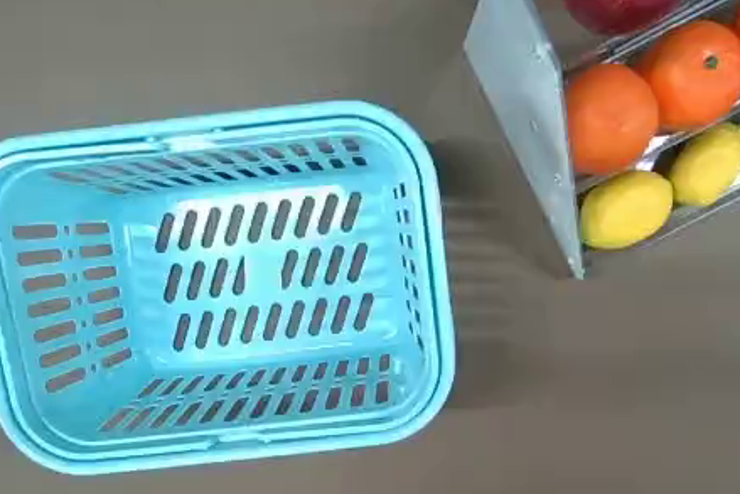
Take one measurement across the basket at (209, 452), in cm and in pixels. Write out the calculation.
Real size: about 23.1 cm
Edges: (187, 119), (224, 461)
Size in the image = sqrt((224 - 187)^2 + (461 - 119)^2) = 344 px
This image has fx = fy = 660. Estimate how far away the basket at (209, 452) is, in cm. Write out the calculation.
Depth = focal length * real size / size in the image = 660 * 23.1 / 344 = 44.3 cm
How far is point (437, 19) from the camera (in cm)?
58.1
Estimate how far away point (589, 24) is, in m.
0.374
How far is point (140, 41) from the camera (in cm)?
57.8
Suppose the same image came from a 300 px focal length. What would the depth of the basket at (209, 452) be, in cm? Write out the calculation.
Depth = focal length * real size / size in the image = 300 * 23.1 / 344 = 20.1 cm
